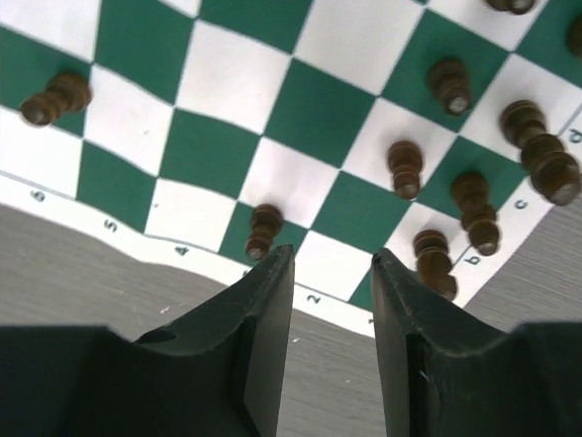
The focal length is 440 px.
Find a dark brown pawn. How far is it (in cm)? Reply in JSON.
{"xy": [65, 97], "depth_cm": 17.0}
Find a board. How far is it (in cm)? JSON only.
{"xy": [256, 55], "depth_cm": 16.8}
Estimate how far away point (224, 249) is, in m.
0.223
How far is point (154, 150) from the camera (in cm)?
19.3
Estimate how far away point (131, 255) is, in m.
0.226
